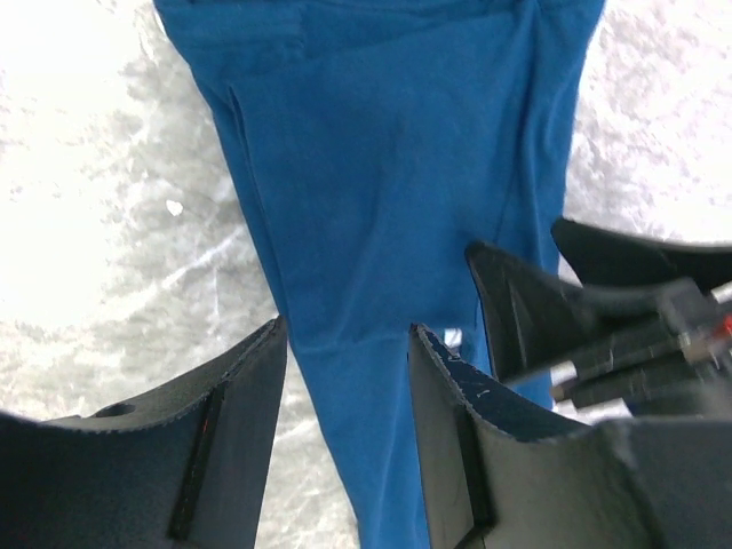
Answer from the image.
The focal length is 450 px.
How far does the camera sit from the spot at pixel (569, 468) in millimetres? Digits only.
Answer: 40
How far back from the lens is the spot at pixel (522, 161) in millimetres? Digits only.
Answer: 283
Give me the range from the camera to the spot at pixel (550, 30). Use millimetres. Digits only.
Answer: 254
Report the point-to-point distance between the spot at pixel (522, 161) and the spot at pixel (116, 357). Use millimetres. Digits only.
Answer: 266
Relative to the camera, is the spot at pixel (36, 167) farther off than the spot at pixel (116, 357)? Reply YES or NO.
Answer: NO
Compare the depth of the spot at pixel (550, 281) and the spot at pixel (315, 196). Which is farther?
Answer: spot at pixel (315, 196)
